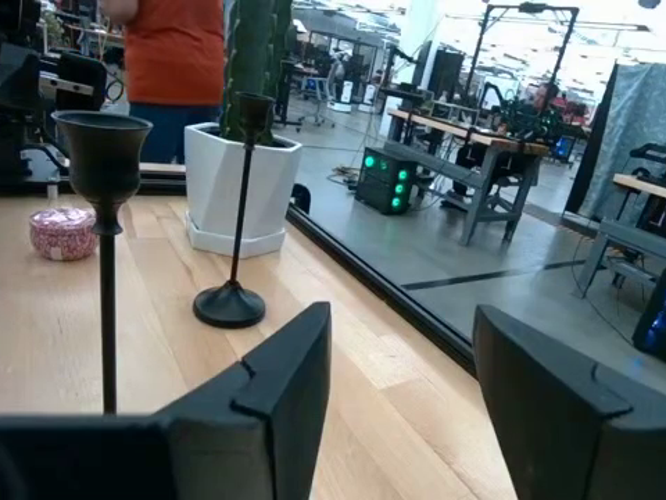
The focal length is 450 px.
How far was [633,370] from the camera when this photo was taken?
2153mm

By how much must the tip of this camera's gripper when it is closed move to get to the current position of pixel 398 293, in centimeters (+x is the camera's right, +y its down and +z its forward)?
(5.8, 3.2, 40.7)

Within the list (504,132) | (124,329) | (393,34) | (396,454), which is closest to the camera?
(396,454)

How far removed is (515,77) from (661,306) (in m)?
2.387

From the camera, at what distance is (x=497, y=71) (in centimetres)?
376.4

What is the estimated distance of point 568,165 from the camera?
4.698 meters

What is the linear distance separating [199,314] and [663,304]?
9.047ft

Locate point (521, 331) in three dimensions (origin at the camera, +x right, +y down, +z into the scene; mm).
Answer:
(37, 16, 86)

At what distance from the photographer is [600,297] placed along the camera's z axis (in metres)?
2.960

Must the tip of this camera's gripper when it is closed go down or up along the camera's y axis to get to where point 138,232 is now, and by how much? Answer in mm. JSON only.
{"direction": "up", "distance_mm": 40}

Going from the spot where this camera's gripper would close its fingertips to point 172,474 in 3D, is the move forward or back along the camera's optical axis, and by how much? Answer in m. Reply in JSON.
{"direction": "back", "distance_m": 0.071}

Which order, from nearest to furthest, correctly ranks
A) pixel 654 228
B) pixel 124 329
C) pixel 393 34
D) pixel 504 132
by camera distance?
pixel 124 329 < pixel 654 228 < pixel 504 132 < pixel 393 34

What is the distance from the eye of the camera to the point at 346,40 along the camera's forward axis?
4.912m

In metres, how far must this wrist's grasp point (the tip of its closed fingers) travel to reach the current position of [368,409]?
0.268

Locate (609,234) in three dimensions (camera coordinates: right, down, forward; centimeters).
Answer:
(181.2, -10.4, 279.8)

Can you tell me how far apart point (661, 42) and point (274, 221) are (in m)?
5.034

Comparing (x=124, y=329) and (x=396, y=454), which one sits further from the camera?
(x=124, y=329)

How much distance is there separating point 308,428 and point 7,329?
0.381 m

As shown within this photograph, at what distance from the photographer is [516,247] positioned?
11.896ft

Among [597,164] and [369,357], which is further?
[597,164]

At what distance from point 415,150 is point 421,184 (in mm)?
349

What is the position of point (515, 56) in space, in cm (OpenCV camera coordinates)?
(165.3, -175.1, 392.4)

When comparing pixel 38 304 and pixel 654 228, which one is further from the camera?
pixel 654 228

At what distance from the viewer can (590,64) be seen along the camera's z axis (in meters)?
4.302

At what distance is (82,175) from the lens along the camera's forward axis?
0.169 meters

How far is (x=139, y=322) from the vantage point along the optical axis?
405mm

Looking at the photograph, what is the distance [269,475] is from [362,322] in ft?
1.365
